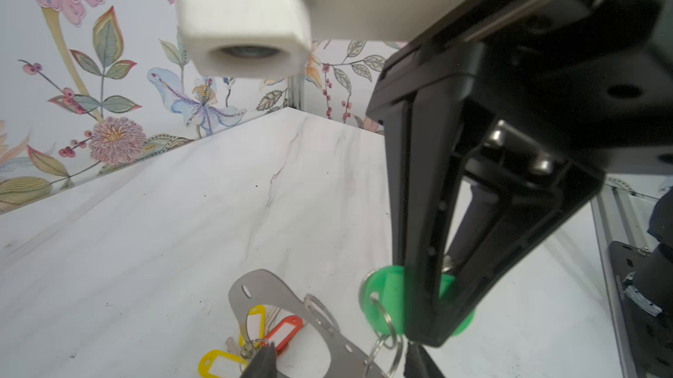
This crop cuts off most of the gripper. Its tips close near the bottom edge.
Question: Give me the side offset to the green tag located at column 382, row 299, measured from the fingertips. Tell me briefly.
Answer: Roughly 1.5 centimeters to the right.

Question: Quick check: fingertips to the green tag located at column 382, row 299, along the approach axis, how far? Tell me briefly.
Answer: That'd be 1.4 centimeters.

